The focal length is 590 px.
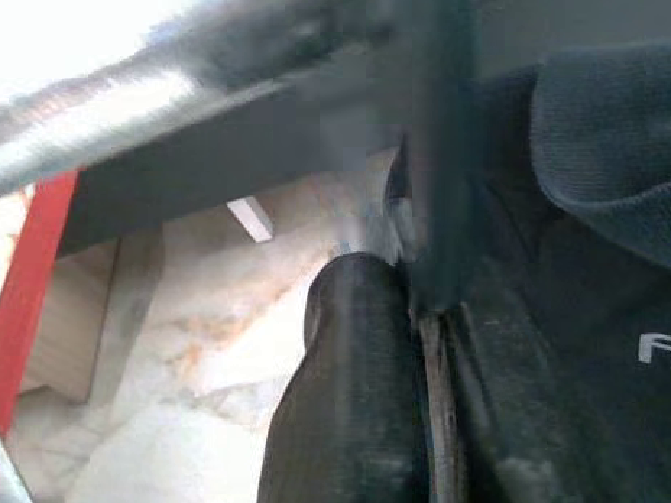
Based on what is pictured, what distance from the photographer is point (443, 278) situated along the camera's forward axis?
0.072 m

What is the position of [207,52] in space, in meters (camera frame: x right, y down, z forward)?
(-0.017, -0.027, 0.079)

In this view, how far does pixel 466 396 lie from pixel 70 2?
0.223ft

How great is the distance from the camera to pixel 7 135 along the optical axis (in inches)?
3.45

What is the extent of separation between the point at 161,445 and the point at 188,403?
0.247 feet

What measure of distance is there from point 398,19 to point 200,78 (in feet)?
0.094

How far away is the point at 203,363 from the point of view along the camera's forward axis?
1031mm

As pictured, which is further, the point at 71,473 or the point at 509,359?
the point at 71,473

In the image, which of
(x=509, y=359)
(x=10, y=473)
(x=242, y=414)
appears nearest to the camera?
(x=509, y=359)

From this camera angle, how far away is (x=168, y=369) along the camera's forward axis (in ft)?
3.440

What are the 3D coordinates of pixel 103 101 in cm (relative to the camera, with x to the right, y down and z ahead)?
(-3.3, -2.1, 8.5)

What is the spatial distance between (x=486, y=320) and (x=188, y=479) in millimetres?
951

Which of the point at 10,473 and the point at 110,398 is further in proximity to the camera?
the point at 110,398

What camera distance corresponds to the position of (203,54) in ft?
0.261

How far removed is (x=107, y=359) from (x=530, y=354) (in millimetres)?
1141

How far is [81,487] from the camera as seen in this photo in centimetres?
96.8

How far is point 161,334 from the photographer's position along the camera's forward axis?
109.7cm

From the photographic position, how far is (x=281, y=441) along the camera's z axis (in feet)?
0.202

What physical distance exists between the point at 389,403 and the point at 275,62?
0.049m

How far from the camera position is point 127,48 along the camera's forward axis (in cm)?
7.9

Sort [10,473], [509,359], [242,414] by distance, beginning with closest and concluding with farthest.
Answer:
[509,359]
[10,473]
[242,414]

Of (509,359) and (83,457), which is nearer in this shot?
(509,359)

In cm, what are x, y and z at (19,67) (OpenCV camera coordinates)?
(-4.2, -2.4, 8.0)
